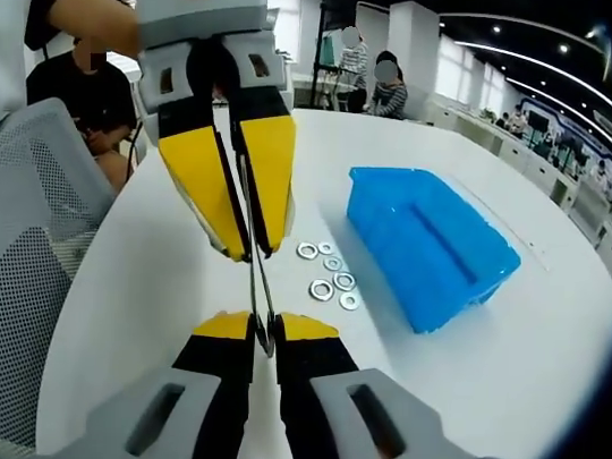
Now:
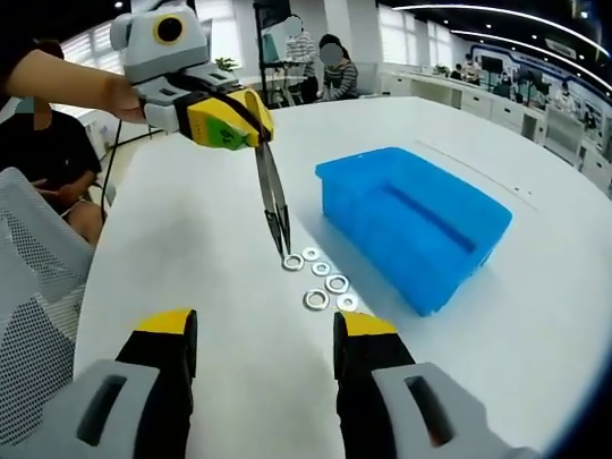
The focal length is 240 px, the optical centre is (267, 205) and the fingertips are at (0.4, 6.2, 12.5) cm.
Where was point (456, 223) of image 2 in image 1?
[465, 255]
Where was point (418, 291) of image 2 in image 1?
[418, 308]
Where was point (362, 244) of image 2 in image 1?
[376, 251]
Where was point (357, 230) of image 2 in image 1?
[375, 237]
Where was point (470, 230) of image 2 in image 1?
[477, 264]
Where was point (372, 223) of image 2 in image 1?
[390, 235]
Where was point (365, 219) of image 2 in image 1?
[385, 229]
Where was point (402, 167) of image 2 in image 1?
[430, 190]
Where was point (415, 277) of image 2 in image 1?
[418, 294]
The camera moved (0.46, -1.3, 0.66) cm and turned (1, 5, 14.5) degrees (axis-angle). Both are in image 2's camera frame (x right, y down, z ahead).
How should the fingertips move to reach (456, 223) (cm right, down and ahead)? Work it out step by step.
In image 1: (465, 255)
Lens distortion: too large to triangulate
Estimated depth ≈ 18.4 cm
Right of the camera ≈ 18.8 cm
Down from the camera ≈ 1.8 cm
From the fingertips = (right, down, depth) - fingertips = (18.8, 1.8, 18.4) - (0.4, 6.2, 12.5) = (18.4, -4.4, 5.9) cm
If I closed now, would that point be between the fingertips? no
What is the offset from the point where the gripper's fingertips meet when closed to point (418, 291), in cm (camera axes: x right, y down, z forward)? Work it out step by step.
In image 1: (418, 308)
Lens distortion: too large to triangulate
Estimated depth ≈ 13.1 cm
Right of the camera ≈ 10.2 cm
Down from the camera ≈ 5.9 cm
From the fingertips = (right, down, depth) - fingertips = (10.2, 5.9, 13.1) - (0.4, 6.2, 12.5) = (9.8, -0.3, 0.6) cm
If I closed now, would that point be between the fingertips? no
